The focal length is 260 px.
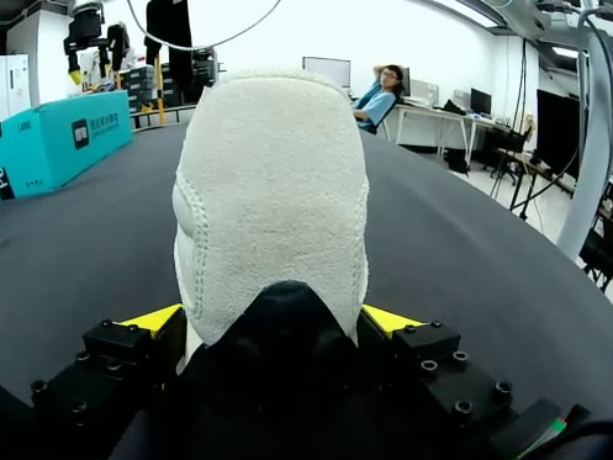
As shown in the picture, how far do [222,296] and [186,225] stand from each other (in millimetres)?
25

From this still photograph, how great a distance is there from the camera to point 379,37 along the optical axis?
266.6cm

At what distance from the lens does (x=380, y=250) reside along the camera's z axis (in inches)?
8.02

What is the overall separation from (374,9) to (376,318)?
12.644ft

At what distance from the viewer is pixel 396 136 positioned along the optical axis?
3146 millimetres

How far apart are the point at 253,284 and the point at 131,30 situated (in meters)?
3.704

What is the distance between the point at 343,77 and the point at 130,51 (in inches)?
101.22

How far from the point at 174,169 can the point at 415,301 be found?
0.373 m

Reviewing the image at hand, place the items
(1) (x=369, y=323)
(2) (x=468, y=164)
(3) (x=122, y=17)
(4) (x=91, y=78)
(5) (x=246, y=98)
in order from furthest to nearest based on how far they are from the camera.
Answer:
(2) (x=468, y=164) > (4) (x=91, y=78) > (3) (x=122, y=17) > (1) (x=369, y=323) > (5) (x=246, y=98)

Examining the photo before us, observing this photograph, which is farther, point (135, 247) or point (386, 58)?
point (386, 58)

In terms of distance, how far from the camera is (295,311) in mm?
73

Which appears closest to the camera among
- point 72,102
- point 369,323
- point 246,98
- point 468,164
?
point 246,98

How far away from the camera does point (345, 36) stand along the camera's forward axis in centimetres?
259.3

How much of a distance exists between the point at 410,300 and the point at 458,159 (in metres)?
3.764

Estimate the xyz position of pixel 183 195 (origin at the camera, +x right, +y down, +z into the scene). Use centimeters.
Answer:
(-3.8, -1.0, 7.3)

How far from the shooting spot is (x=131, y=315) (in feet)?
0.417

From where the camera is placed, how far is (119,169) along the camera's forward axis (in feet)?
1.211

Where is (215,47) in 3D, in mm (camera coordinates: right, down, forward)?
(-996, -2107, 2329)

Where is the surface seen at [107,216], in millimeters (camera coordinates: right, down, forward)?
(-217, -11, 226)

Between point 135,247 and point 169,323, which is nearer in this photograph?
point 169,323

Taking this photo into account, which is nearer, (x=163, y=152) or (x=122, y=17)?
(x=163, y=152)

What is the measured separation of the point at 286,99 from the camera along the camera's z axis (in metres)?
0.071

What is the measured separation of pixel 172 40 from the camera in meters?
1.464
